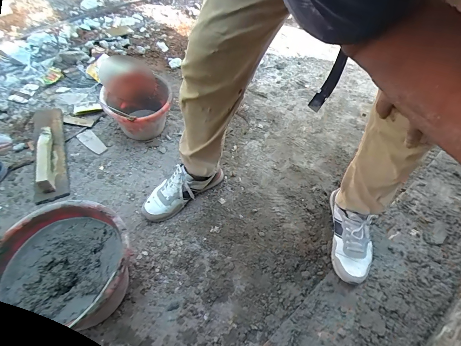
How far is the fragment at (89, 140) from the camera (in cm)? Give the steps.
Edge pixels: (82, 132), (101, 153)
Actual span ≈ 11.0 cm
Span in pixels = √((101 - 82)² + (153 - 132)²) = 28 px
Focal length ≈ 270 px
Distance = focal length · actual span / span in pixels = 270 · 11.0 / 28 = 106.1 cm
